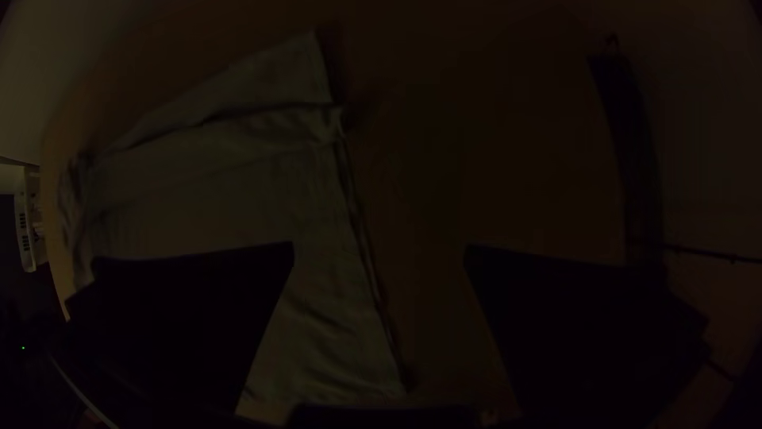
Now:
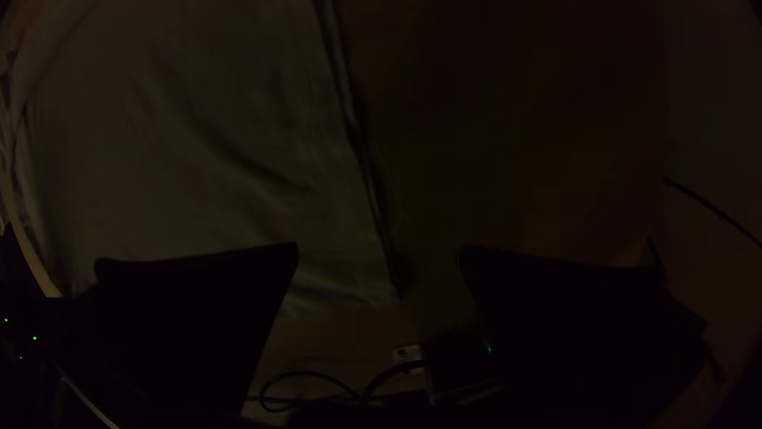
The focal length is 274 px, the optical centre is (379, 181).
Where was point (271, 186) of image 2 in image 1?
[328, 326]
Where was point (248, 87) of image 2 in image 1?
[315, 272]
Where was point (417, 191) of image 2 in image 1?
[415, 330]
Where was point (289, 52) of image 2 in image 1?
[339, 256]
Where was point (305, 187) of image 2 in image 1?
[348, 327]
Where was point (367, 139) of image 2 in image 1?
[385, 304]
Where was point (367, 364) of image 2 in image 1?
out of view
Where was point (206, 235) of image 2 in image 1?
[280, 349]
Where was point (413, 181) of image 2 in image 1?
[412, 325]
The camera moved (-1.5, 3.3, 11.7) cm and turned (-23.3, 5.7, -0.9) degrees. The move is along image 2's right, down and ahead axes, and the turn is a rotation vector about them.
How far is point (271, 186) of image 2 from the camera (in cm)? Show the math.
Match in image 1: (328, 326)
Lens distortion: too large to triangulate
Depth by eye ≈ 14.8 cm
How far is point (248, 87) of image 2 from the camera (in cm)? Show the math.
Match in image 1: (315, 272)
Lens distortion: too large to triangulate
Depth by eye ≈ 12.7 cm
